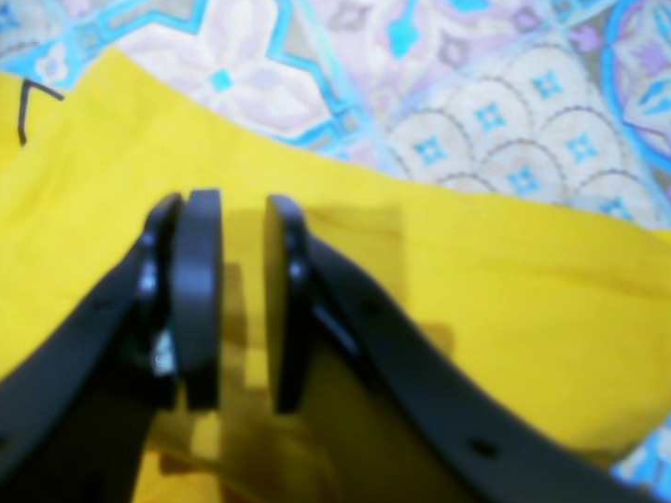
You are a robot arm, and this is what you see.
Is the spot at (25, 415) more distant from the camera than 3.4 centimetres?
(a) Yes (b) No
a
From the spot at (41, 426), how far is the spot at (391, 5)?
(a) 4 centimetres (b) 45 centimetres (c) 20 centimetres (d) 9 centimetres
c
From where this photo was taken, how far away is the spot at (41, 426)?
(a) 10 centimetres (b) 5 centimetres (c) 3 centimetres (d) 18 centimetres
b
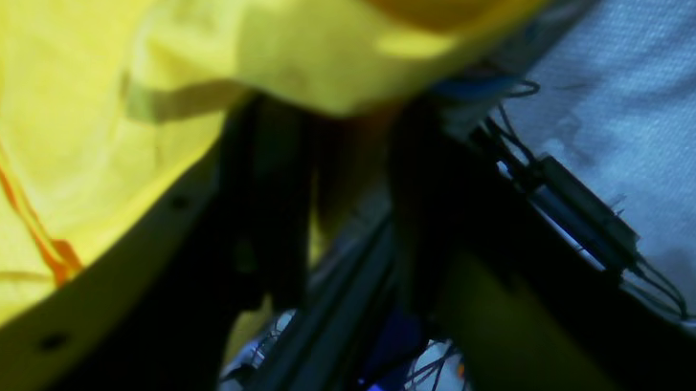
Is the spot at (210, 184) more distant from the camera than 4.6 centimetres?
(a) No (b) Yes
b
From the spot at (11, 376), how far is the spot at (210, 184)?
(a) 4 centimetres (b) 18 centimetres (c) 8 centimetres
a
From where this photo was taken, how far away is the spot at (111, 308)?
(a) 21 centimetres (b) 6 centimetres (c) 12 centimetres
b
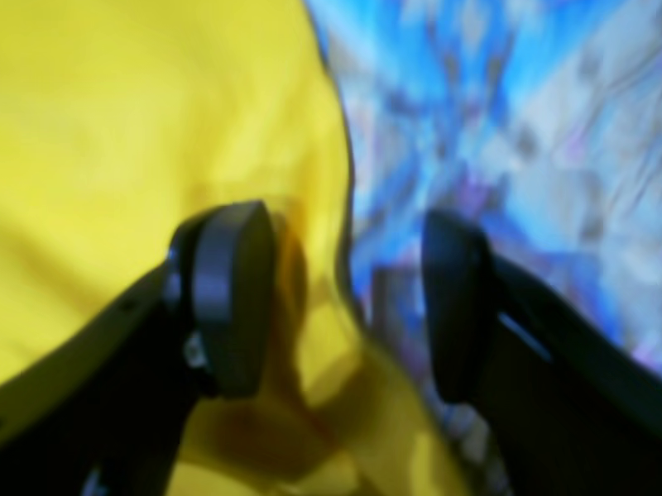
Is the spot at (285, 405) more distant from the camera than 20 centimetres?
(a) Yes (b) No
b
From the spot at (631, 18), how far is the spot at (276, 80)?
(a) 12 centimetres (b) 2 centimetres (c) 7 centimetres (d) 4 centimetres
a
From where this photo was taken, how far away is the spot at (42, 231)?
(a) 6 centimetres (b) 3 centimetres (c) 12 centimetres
c
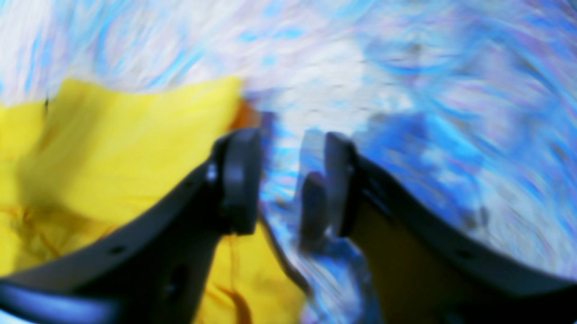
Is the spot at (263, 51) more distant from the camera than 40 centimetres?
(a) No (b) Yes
a
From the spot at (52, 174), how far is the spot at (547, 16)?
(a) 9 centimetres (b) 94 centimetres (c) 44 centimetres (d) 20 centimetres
c
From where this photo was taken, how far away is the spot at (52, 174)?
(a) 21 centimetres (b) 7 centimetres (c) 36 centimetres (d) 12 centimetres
a
